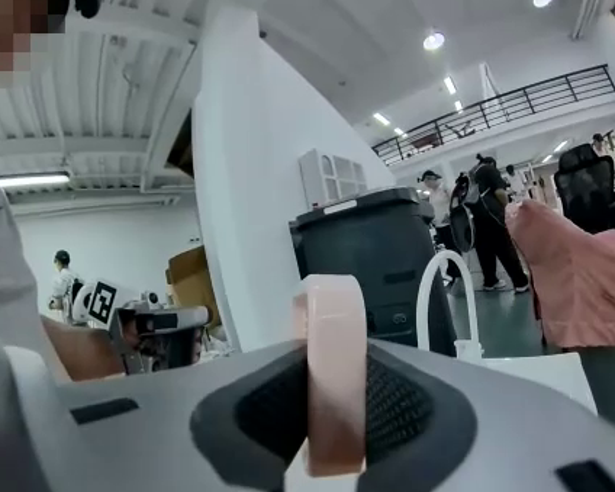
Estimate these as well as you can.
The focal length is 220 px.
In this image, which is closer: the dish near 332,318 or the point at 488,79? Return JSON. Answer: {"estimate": "dish near 332,318"}
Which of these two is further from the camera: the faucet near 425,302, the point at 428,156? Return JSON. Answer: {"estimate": "point at 428,156"}
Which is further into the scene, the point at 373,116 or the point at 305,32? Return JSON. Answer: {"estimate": "point at 373,116"}
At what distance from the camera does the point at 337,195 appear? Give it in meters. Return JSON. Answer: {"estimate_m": 2.30}
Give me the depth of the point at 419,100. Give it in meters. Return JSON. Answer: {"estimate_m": 4.69}
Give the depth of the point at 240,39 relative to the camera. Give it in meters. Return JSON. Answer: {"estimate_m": 0.84}
